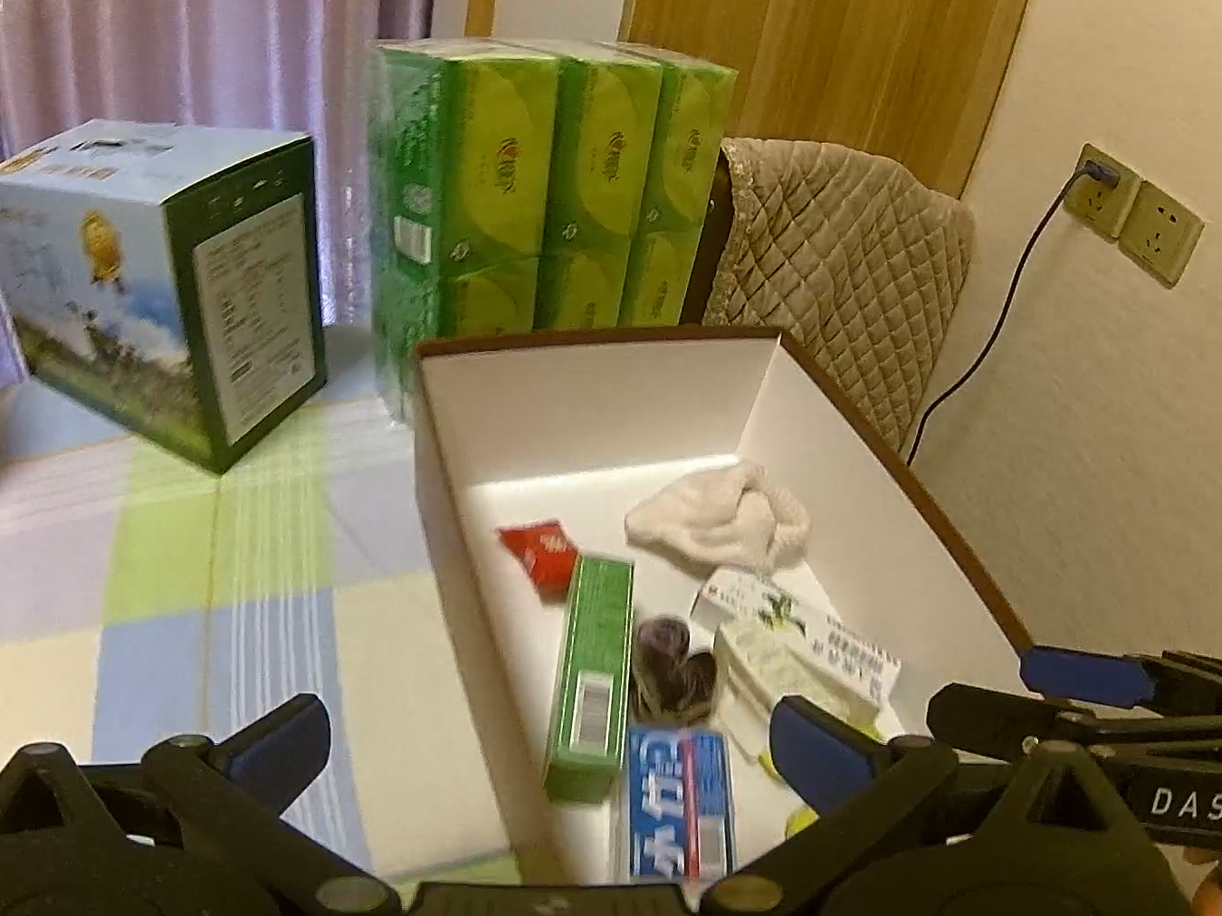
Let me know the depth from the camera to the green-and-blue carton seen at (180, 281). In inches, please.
12.4 in
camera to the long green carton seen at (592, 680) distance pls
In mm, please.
301 mm
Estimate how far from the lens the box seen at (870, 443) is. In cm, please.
36.4 cm
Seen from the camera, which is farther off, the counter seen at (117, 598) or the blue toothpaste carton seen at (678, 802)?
the counter
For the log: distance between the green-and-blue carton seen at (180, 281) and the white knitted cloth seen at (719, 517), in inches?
13.3 in
